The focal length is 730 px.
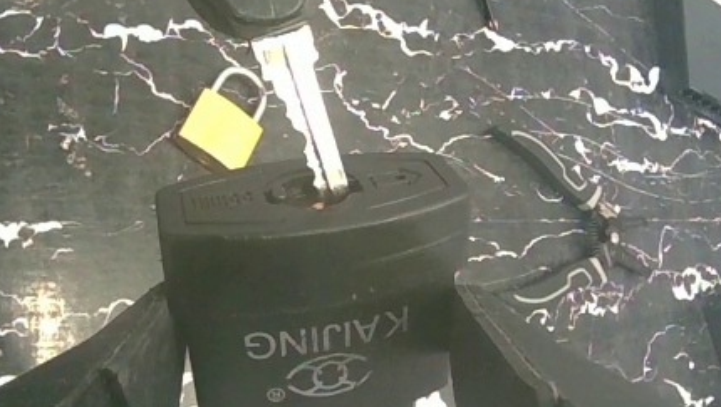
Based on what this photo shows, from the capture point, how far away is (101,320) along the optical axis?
0.312 meters

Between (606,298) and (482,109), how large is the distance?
0.534ft

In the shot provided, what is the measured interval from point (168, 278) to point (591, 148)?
0.468 meters

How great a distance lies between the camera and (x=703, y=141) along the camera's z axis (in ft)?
2.101

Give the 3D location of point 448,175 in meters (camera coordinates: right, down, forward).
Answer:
(0.016, -0.005, 0.138)

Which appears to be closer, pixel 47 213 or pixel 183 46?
pixel 47 213

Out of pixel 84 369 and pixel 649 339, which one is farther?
pixel 649 339

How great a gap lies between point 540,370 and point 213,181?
70 millimetres

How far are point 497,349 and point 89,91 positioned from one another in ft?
0.902

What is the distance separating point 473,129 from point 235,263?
36.9 centimetres

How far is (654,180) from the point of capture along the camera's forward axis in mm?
585

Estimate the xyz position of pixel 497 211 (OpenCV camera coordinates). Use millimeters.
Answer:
(87, 5, 470)

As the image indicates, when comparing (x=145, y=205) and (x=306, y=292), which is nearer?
(x=306, y=292)

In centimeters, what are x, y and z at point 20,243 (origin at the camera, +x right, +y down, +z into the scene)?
(-14.2, 1.7, 29.8)

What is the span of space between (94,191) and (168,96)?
61 millimetres

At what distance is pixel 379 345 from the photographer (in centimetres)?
13.4

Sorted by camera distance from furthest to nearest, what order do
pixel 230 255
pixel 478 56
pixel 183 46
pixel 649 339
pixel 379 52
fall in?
1. pixel 649 339
2. pixel 478 56
3. pixel 379 52
4. pixel 183 46
5. pixel 230 255

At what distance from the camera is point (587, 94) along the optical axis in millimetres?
553

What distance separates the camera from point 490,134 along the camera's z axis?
1.577ft

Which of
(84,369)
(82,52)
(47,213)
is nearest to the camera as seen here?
(84,369)

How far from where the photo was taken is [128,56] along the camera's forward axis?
1.125 ft

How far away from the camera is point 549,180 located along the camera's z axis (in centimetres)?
50.3

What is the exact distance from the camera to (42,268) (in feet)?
0.990
